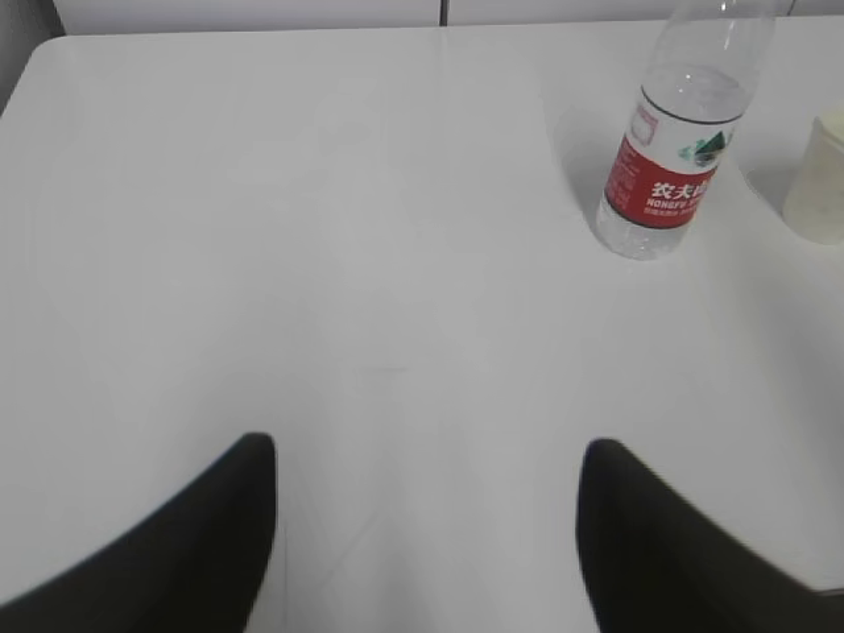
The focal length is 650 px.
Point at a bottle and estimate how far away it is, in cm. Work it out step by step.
Location: (673, 147)
Opposite edges: (636, 105), (732, 139)
Apparent size = sqrt((732 - 636)**2 + (139 - 105)**2) = 102 px
True size ~ 6.1 cm
Depth = focal length * true size / apparent size = 650 * 6.1 / 102 = 38.9 cm
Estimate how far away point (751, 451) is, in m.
0.377
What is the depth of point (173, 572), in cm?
7.5
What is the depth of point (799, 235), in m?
0.495
